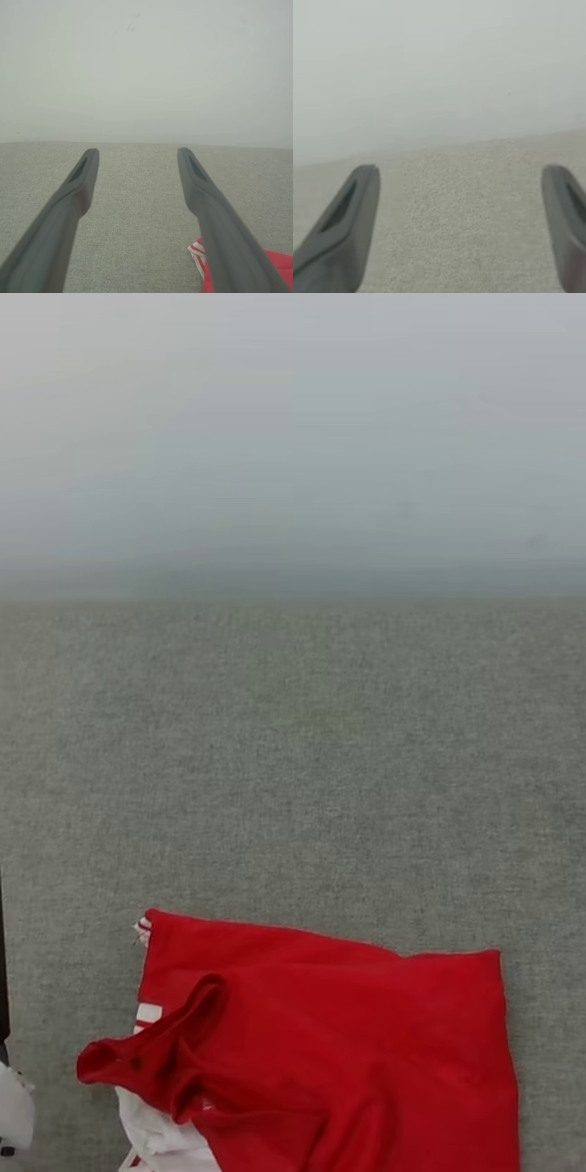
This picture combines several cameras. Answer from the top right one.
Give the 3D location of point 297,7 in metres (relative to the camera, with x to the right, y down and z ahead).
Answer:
(-0.217, -0.214, 0.635)

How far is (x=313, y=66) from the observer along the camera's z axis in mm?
687

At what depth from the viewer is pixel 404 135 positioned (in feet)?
2.348

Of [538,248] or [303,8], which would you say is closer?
[538,248]

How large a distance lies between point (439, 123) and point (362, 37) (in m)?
0.181

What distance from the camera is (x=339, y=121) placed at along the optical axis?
0.735m

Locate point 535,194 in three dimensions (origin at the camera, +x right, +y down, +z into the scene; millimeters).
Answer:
(83, 41, 353)

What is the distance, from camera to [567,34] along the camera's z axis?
0.553 meters

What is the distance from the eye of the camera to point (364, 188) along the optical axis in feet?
0.318

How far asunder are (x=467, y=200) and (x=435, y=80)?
1.022 feet

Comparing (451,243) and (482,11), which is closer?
(451,243)

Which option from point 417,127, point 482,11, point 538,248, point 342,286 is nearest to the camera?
point 342,286

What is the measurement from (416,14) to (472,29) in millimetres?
84

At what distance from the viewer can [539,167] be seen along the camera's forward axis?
38.7 centimetres

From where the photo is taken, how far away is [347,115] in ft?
2.375

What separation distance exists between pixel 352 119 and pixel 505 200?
436mm

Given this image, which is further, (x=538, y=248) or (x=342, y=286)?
(x=538, y=248)

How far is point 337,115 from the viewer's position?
73.0 centimetres

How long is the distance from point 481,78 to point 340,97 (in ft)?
0.818

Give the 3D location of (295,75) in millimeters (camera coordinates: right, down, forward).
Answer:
(-246, -122, 707)

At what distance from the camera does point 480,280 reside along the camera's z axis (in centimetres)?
28.9

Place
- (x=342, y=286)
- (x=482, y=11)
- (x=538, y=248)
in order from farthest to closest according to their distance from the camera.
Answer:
(x=482, y=11)
(x=538, y=248)
(x=342, y=286)

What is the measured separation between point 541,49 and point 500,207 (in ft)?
1.010
